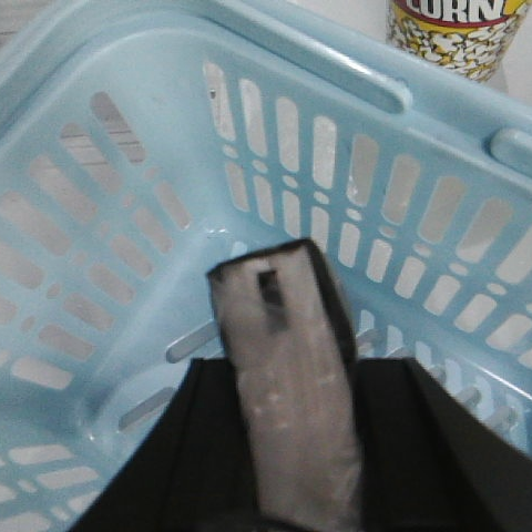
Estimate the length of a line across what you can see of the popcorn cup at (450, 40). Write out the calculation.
True span: about 8.2 cm
Edges: (388, 40), (511, 40)
Apparent span = 511 - 388 = 123 px
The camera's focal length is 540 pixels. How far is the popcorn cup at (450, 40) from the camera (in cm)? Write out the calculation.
Distance = focal length * true span / apparent span = 540 * 8.2 / 123 = 36.0 cm
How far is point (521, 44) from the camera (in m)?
0.419
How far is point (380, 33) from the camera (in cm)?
43.0
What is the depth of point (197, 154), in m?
0.297
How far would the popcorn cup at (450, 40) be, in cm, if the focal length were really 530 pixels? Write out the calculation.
Distance = focal length * true span / apparent span = 530 * 8.2 / 123 = 35.3 cm
